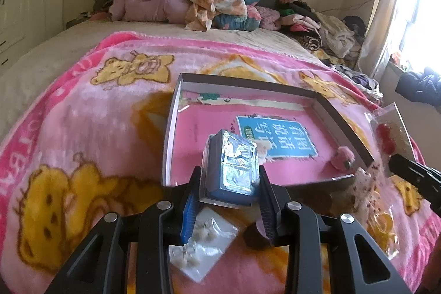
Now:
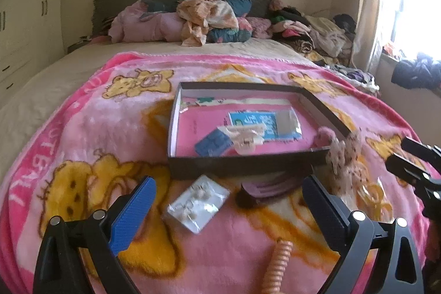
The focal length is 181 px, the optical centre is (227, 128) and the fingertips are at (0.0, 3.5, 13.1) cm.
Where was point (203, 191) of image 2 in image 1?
[207, 231]
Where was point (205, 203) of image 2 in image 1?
[208, 246]
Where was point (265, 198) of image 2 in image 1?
[279, 237]
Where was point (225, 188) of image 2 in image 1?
[232, 224]
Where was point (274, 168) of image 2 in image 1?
[289, 196]
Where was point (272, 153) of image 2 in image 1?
[291, 183]
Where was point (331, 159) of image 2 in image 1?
[355, 192]
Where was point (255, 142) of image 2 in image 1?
[268, 158]
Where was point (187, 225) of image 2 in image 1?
[187, 272]
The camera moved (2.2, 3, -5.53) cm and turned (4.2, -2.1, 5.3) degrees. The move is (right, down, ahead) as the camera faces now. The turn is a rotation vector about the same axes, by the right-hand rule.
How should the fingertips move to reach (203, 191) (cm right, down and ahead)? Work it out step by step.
Match in image 1: (207, 231)
Lens distortion: too large to triangulate
Depth ≈ 18.5 cm
Right of the camera ≈ -2.6 cm
Down from the camera ≈ 6.9 cm
Offset = (right, down, depth) - fingertips = (-2.6, 6.9, 18.5) - (0.0, 3.5, 13.1) = (-2.6, 3.4, 5.4) cm
Would closing now pinch that exact spot? no
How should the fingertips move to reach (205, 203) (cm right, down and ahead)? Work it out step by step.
Match in image 1: (208, 246)
Lens distortion: too large to triangulate
Depth ≈ 17.6 cm
Right of the camera ≈ -2.4 cm
Down from the camera ≈ 7.8 cm
Offset = (right, down, depth) - fingertips = (-2.4, 7.8, 17.6) - (0.0, 3.5, 13.1) = (-2.4, 4.3, 4.5) cm
Would closing now pinch that exact spot? no
